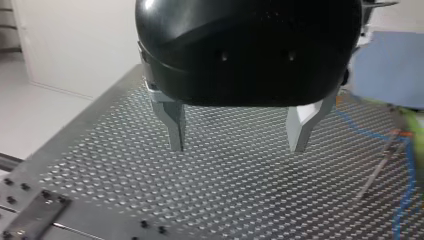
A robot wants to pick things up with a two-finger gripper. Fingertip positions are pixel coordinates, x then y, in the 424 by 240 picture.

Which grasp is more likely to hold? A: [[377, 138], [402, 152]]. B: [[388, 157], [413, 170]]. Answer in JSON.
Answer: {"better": "A", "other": "misses"}

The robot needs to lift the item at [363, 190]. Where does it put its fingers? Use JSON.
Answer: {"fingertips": [[384, 140], [405, 152]]}

